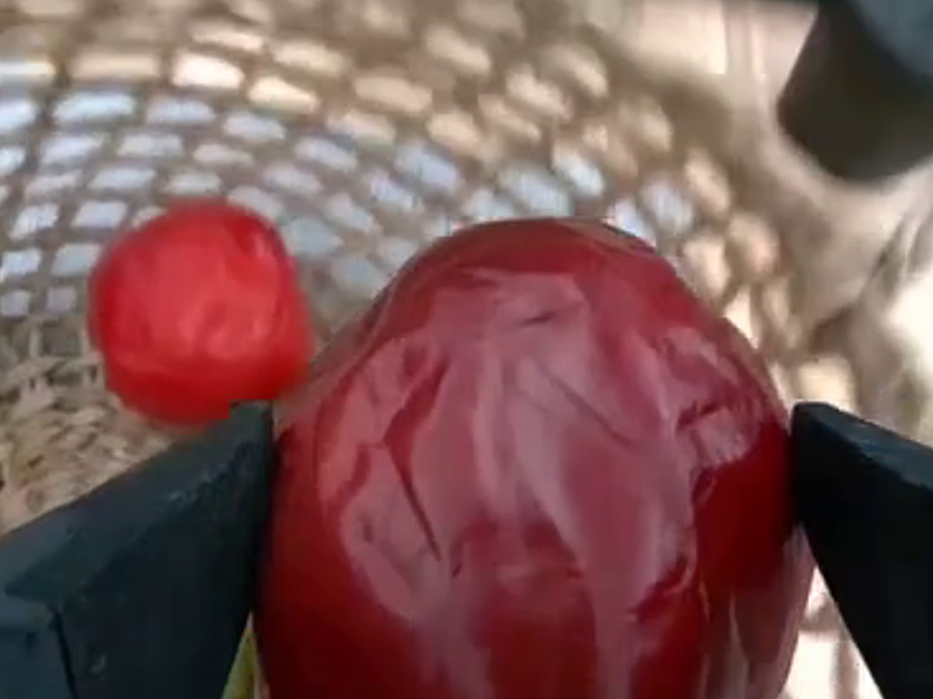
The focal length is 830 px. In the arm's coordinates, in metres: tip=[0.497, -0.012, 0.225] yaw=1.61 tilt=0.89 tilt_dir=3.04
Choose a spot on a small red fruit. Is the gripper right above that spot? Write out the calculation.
Small red fruit: pixel (197, 308)
Going straight down, the gripper lands at: (550, 433)
Gap right in the picture ~ -0.075 m
Gap up in the picture ~ 0.086 m
Picture right, in the arm's axes = (cos(yaw), sin(yaw)) = (cos(1.61), sin(1.61)) = (-0.039, 0.999)
Picture up, in the arm's axes = (-sin(yaw), cos(yaw)) = (-0.999, -0.039)
Move = gap right * picture right + gap up * picture up = -0.075 * (-0.039, 0.999) + 0.086 * (-0.999, -0.039) = (-0.083, -0.078) m
New position = tip + move = (0.497, -0.012) + (-0.083, -0.078) = (0.414, -0.090) m
Distance to move = sqrt((-0.083)**2 + (-0.078)**2) = 0.114 m
Lined up (within 0.02 m)? 0.114 >= 0.02, so no
